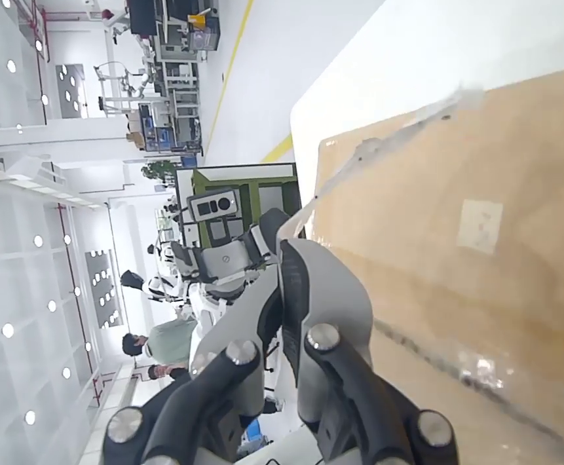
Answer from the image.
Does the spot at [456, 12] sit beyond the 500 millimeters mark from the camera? No
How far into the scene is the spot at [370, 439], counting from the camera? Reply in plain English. Maybe 58 millimeters.
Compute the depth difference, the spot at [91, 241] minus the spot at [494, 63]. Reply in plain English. The spot at [91, 241] is 6579 millimeters farther back.
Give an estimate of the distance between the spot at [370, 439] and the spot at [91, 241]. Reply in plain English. I get 8009 millimeters.
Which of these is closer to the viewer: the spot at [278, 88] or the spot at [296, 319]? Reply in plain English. The spot at [296, 319] is closest.
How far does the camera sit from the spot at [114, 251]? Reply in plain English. About 6783 millimeters.
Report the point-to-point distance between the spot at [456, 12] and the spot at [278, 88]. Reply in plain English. Around 2338 millimeters.
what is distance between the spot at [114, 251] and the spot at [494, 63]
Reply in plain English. My estimate is 7585 millimeters.
